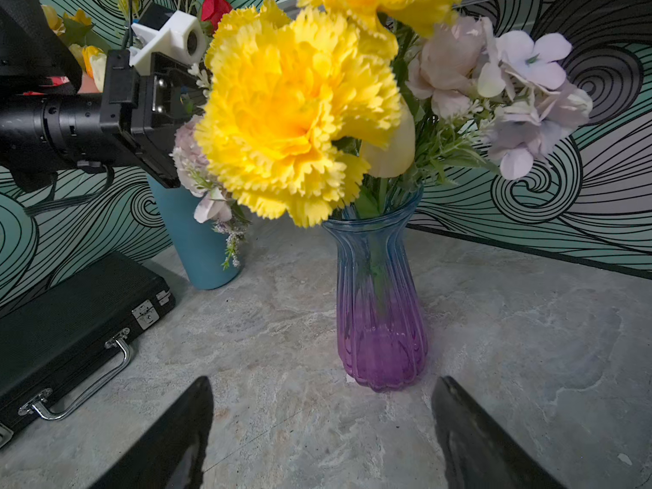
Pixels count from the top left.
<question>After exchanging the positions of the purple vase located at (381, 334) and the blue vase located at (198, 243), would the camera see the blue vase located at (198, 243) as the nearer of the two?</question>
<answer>yes</answer>
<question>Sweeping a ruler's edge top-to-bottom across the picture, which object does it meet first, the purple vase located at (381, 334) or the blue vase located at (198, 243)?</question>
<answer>the blue vase</answer>
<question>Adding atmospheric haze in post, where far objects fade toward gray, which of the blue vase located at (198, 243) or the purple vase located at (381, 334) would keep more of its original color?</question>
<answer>the purple vase</answer>
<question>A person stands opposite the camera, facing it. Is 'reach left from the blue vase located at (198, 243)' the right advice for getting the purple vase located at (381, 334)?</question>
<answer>yes</answer>
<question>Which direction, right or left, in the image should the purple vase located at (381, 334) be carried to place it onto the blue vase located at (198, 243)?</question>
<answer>left</answer>
